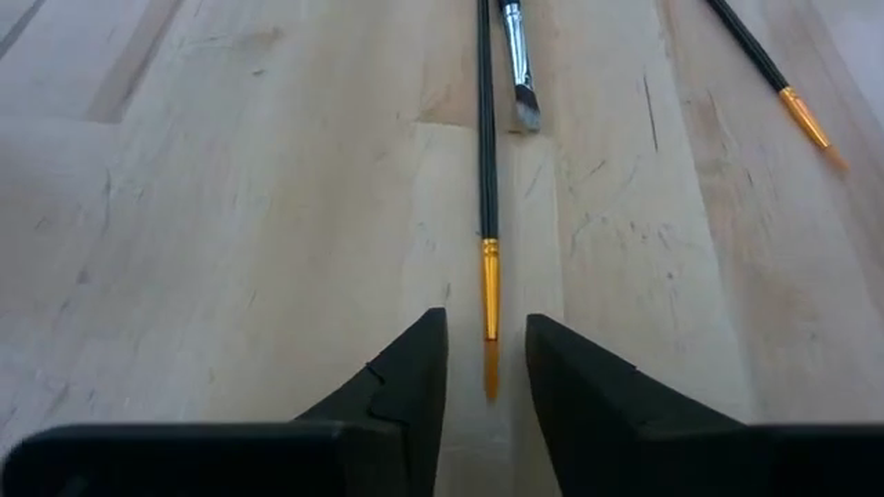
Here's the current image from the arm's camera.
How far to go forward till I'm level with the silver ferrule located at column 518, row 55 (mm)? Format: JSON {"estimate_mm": 39}
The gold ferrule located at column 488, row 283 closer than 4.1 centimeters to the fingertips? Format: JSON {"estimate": true}
